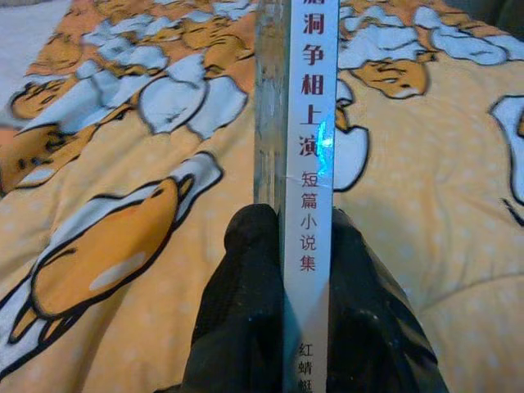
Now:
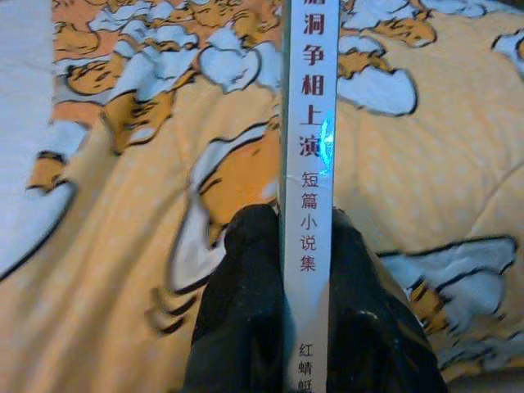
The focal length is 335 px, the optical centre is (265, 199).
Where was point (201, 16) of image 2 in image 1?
[190, 36]
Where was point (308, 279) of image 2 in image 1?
moved
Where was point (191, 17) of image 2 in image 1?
[178, 37]
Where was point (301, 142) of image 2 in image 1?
moved
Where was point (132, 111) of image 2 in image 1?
[46, 145]
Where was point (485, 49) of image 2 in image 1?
[479, 111]
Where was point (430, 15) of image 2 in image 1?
[434, 58]
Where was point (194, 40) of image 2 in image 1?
[162, 65]
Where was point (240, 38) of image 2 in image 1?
[204, 68]
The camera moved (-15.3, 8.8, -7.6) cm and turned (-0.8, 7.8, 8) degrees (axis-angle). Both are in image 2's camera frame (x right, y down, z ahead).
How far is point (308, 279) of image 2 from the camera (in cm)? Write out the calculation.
Match in image 1: it moved, so can't triangulate
Depth: about 6.8 cm
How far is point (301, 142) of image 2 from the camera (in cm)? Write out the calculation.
Match in image 1: it moved, so can't triangulate
Depth: about 6.9 cm
